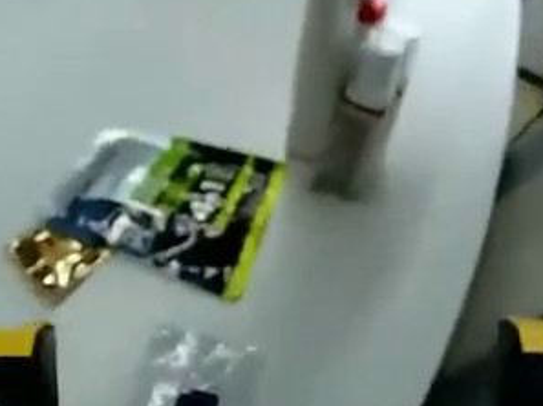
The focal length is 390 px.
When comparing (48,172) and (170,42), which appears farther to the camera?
(170,42)

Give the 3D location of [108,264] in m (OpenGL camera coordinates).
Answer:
(-0.104, -0.041, -0.232)

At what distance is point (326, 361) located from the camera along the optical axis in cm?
20.5

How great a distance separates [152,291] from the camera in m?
0.22

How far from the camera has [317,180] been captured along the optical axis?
0.29 metres

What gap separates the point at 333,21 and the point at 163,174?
0.545ft

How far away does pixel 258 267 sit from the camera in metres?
0.24

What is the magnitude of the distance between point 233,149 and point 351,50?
0.14m

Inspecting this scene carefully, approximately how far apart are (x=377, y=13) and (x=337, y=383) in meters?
0.22

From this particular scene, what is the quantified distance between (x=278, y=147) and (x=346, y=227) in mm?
91

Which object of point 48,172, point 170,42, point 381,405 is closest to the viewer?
point 381,405

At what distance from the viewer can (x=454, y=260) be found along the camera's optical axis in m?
0.25

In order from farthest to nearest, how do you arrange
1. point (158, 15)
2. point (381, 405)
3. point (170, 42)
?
point (158, 15) → point (170, 42) → point (381, 405)

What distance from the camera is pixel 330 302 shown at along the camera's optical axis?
0.749 ft

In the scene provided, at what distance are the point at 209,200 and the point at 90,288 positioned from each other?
0.333ft

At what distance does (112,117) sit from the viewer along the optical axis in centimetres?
32.2

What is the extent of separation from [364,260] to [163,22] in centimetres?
39.2

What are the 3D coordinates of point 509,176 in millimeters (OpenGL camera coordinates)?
(220, 19, -311)

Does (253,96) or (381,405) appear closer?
(381,405)

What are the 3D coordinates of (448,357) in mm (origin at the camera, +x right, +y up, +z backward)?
(117, -105, -225)

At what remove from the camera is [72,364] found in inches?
7.38

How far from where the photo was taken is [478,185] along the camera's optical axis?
0.30 meters
